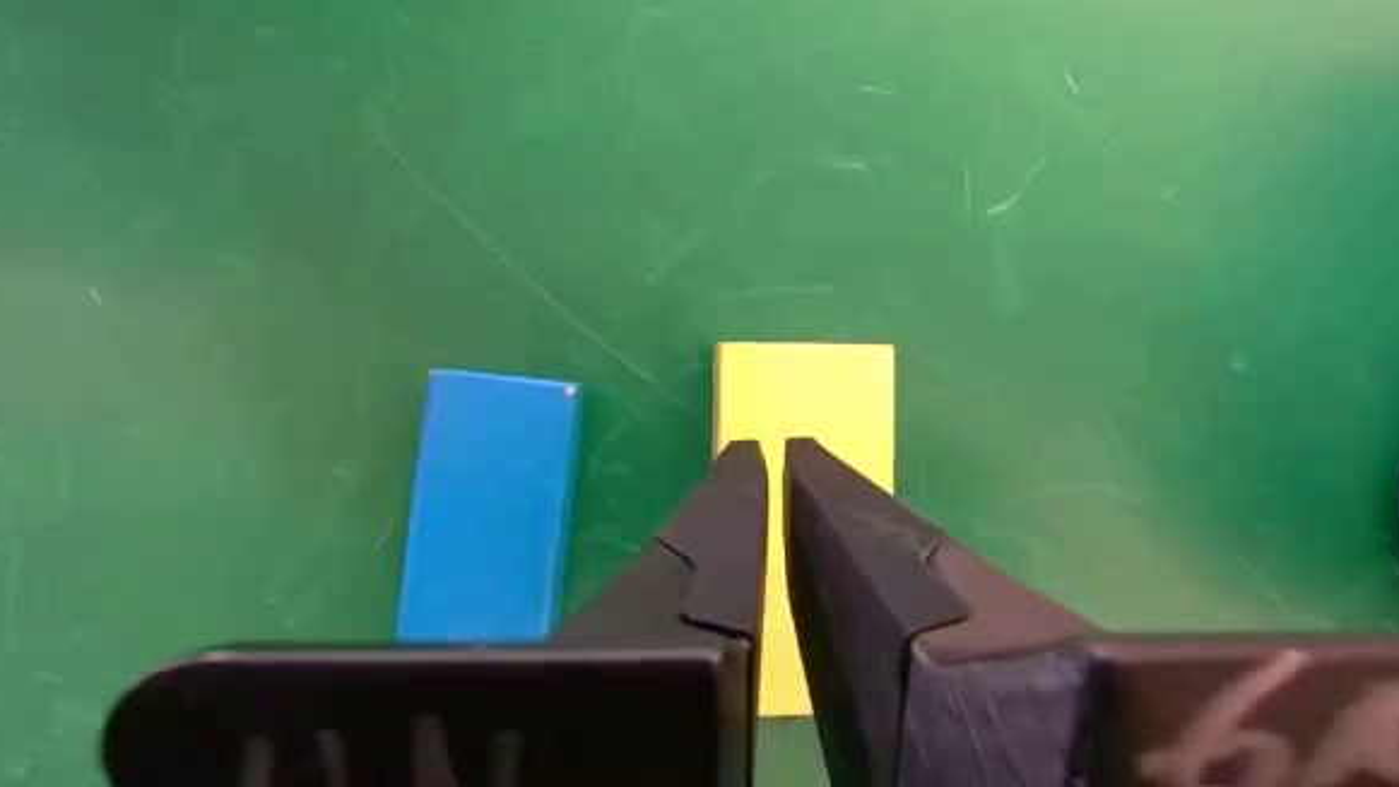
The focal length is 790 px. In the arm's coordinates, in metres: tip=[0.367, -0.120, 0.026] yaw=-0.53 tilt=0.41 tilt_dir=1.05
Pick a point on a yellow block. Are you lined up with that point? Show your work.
Yellow block: at (807, 393)
Spot straight below the gripper: (770, 456)
Error right in the picture: about 0.006 m
Error up in the picture: about 0.012 m
Picture right, in the arm's axes = (cos(yaw), sin(yaw)) = (cos(-0.53), sin(-0.53)) = (0.863, -0.506)
Picture up, in the arm's axes = (-sin(yaw), cos(yaw)) = (0.506, 0.863)
Move = error right * picture right + error up * picture up = 0.006 * (0.863, -0.506) + 0.012 * (0.506, 0.863) = (0.011, 0.007) m
New position = tip + move = (0.367, -0.120) + (0.011, 0.007) = (0.378, -0.113) m
Distance to move = sqrt(0.011^2 + 0.007^2) = 0.013 m
Lined up (within 0.02 m)? 0.013 < 0.02, so yes
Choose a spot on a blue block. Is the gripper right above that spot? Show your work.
Blue block: at (490, 506)
Spot straight below the gripper: (770, 456)
Error right in the picture: about -0.046 m
Error up in the picture: about -0.006 m
Picture right, in the arm's axes = (cos(yaw), sin(yaw)) = (cos(-0.53), sin(-0.53)) = (0.863, -0.506)
Picture up, in the arm's axes = (-sin(yaw), cos(yaw)) = (0.506, 0.863)
Move = error right * picture right + error up * picture up = -0.046 * (0.863, -0.506) + (-0.006) * (0.506, 0.863) = (-0.043, 0.018) m
New position = tip + move = (0.367, -0.120) + (-0.043, 0.018) = (0.324, -0.102) m
Distance to move = sqrt((-0.043)^2 + 0.018^2) = 0.047 m
Lined up (within 0.02 m)? 0.047 >= 0.02, so no
